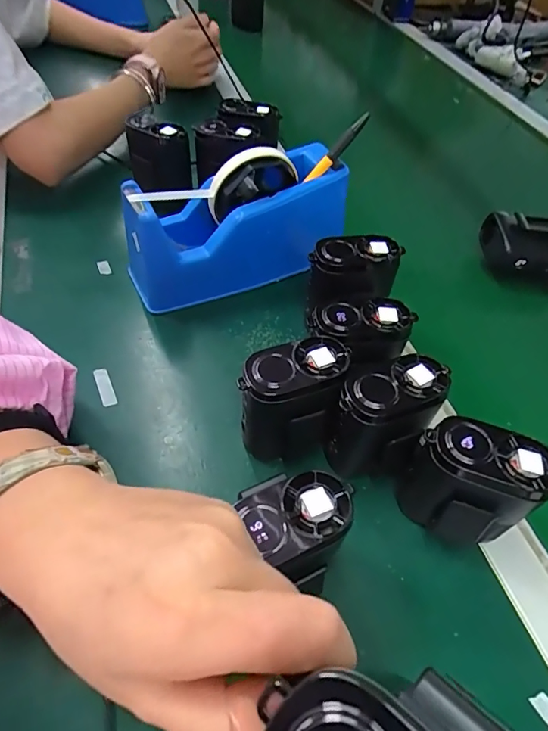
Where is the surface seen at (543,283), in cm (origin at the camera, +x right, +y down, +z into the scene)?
(28.1, -8.6, 47.9)

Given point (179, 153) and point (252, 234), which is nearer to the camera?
point (252, 234)

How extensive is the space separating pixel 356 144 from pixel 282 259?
1.14 metres

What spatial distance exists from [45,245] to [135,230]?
0.469ft

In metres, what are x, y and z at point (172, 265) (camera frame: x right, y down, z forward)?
(-0.085, -0.085, 0.389)

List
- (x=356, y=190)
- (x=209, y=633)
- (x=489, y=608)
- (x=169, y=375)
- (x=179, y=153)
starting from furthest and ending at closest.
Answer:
(x=356, y=190) → (x=179, y=153) → (x=169, y=375) → (x=489, y=608) → (x=209, y=633)

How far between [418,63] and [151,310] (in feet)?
3.85

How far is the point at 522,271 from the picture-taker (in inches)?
18.60

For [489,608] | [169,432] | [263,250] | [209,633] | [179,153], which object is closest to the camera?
[209,633]

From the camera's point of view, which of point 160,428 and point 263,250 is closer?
point 160,428

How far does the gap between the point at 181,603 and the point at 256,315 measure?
0.31 m

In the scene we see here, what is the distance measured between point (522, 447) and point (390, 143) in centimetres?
138.6

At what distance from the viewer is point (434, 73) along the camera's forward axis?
1.20 metres

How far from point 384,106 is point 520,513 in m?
1.34

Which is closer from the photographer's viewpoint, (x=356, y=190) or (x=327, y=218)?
(x=327, y=218)

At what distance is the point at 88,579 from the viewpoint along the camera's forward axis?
0.15m

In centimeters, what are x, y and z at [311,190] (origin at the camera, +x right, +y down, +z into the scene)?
(3.3, -15.5, 40.7)

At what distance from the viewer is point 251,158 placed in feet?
1.25

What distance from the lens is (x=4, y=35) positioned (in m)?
0.40

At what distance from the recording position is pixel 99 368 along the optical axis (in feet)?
1.21

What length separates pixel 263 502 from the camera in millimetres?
227

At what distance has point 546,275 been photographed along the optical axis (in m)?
0.47

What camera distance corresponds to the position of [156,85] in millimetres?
634
